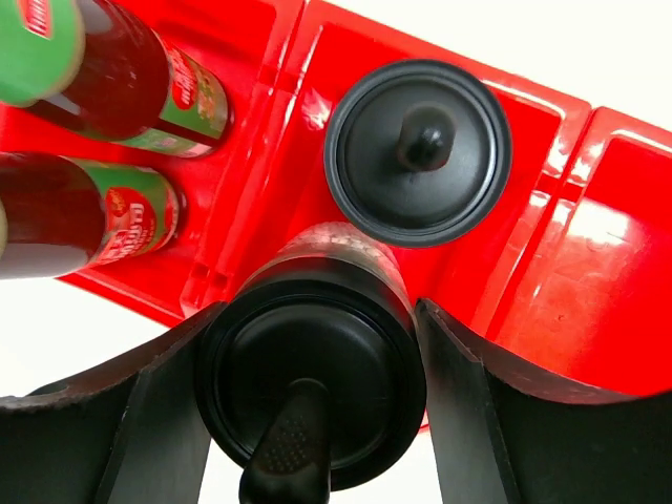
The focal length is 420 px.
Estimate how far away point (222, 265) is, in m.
0.184
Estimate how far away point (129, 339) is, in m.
0.278
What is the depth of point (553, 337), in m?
0.246
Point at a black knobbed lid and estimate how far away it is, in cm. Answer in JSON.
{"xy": [418, 146], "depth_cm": 9.8}
